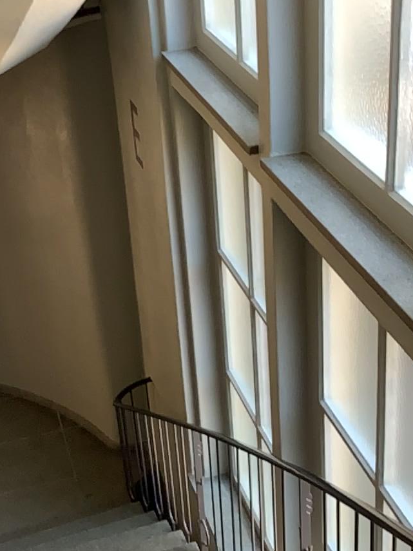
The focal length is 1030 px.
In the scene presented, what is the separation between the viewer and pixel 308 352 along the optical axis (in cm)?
455

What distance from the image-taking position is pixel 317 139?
398 centimetres

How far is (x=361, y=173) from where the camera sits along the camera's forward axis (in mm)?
3623

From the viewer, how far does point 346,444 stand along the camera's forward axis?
424 cm

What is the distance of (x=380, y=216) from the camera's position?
3421mm
